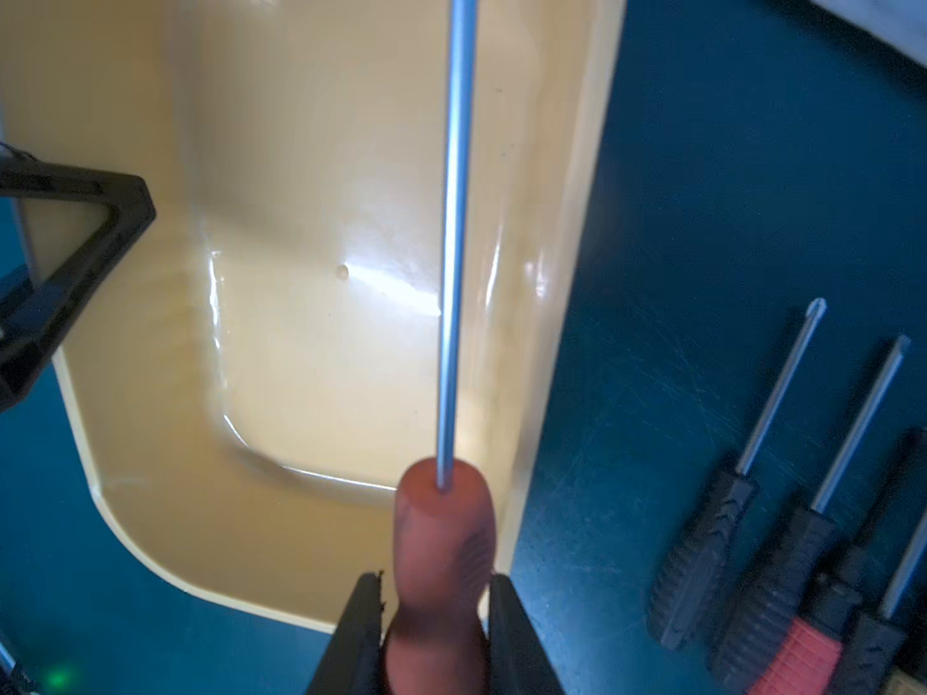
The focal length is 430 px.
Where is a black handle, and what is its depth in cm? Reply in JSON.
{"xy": [688, 578], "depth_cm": 17.7}
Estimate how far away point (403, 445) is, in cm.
20.5
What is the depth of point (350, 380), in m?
0.203
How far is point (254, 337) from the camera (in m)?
0.207
